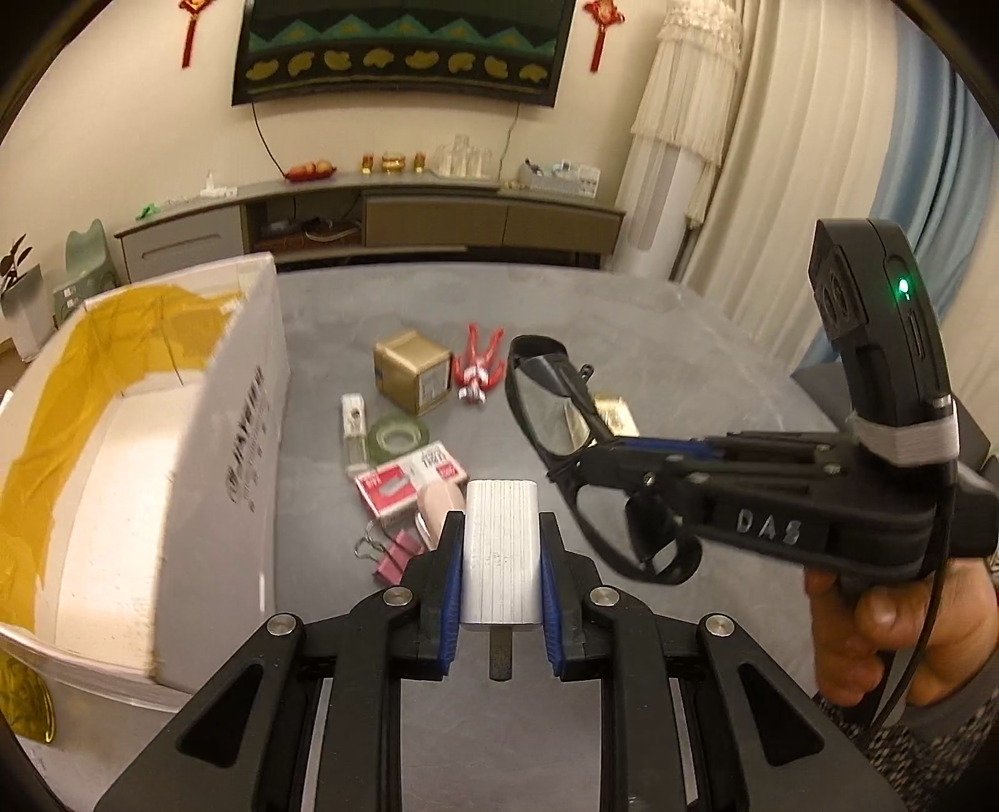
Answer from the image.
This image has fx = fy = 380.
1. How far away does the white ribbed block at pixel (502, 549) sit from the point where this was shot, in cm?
9.5 cm
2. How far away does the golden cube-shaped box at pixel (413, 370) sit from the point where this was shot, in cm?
28.9 cm
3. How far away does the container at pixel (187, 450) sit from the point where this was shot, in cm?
11.2 cm
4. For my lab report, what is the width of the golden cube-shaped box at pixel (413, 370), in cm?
7.5 cm
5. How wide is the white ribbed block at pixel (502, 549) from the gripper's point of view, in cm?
2.0 cm
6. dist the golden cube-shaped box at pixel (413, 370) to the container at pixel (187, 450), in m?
0.192 m
